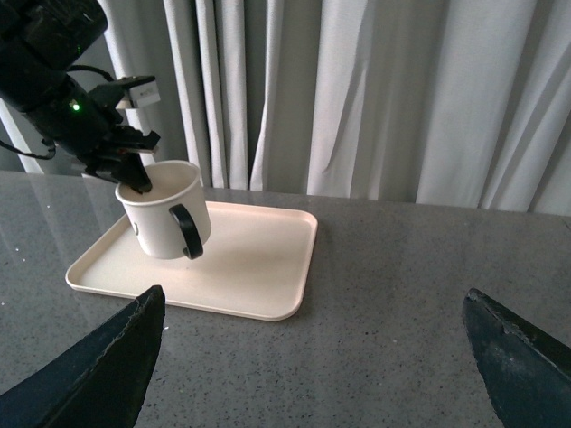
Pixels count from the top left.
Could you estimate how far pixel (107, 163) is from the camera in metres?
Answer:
Approximately 0.362 metres
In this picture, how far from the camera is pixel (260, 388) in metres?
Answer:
Approximately 0.336 metres
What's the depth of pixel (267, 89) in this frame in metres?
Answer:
Approximately 0.547 metres
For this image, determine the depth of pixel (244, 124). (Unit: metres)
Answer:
Approximately 0.603 metres
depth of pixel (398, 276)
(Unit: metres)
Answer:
Approximately 0.468 metres
